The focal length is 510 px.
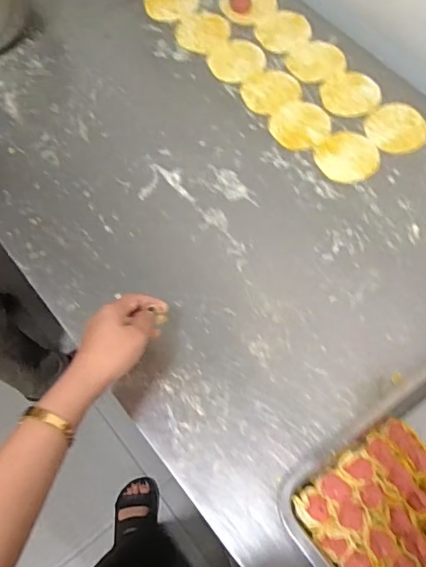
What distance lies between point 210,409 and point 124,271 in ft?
0.68

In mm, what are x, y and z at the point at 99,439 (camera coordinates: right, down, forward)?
(-281, 390, 1229)

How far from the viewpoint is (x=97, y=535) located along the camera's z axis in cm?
119.0

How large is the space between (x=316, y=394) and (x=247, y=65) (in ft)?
1.68

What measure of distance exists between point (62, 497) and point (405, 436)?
0.98 m

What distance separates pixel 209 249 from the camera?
0.65 m

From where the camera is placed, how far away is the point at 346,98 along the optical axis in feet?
2.51

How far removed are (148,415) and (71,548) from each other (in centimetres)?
85.1

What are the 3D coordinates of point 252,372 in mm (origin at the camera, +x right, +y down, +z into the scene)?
(44, 103, 568)

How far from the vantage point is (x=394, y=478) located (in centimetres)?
47.6

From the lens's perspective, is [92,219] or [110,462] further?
[110,462]

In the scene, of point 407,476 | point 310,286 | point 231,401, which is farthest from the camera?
point 310,286

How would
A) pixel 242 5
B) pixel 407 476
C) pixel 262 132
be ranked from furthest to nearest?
pixel 242 5 → pixel 262 132 → pixel 407 476

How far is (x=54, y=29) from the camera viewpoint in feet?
2.82

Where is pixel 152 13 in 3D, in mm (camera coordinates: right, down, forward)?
(-95, -419, 862)

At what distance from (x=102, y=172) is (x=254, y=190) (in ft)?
0.68

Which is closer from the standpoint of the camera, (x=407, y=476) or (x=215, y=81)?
(x=407, y=476)

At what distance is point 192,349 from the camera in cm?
58.5

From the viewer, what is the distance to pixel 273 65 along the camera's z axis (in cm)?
79.8

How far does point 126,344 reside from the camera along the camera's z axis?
47.7 centimetres

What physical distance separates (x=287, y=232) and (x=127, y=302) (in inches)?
9.73

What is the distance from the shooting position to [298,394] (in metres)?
0.56

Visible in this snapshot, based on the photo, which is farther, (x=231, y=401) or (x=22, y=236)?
(x=22, y=236)
